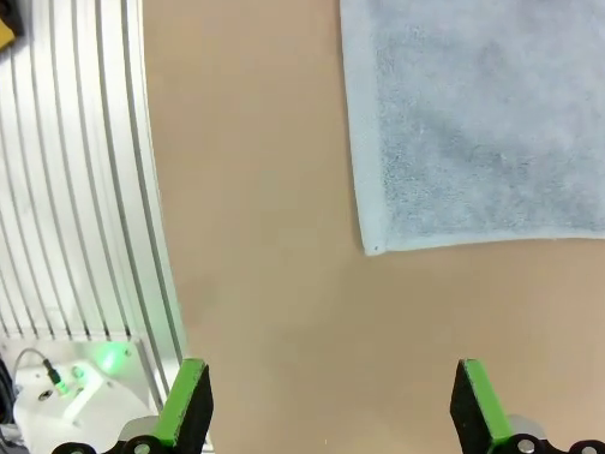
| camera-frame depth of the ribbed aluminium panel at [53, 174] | 16.9 inches |
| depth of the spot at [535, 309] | 11.7 inches |
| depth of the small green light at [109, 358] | 19.0 inches |
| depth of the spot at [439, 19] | 9.4 inches |
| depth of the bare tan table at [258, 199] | 11.1 inches |
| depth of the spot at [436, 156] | 10.5 inches |
